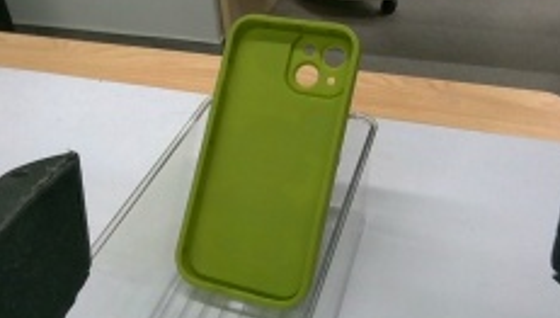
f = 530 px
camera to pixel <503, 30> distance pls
Close to 1.790 m.

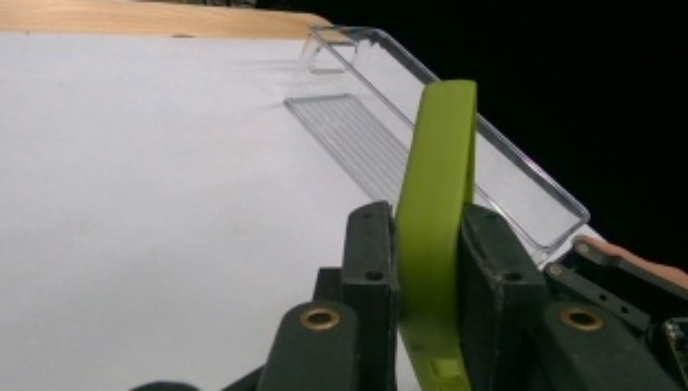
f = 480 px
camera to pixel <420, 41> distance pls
Close to 1.226 m.

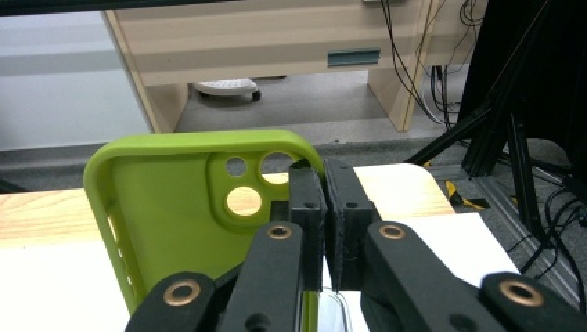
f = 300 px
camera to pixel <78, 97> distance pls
Close to 1.252 m.

